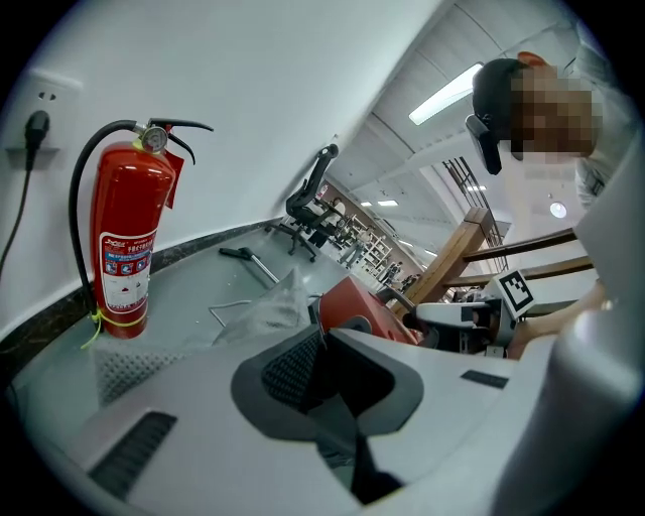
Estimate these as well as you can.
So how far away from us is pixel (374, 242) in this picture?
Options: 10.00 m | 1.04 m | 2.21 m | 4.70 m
4.70 m
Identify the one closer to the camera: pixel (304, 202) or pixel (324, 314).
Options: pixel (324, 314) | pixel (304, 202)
pixel (324, 314)
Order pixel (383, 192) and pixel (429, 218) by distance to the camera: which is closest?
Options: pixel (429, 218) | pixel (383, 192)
pixel (429, 218)
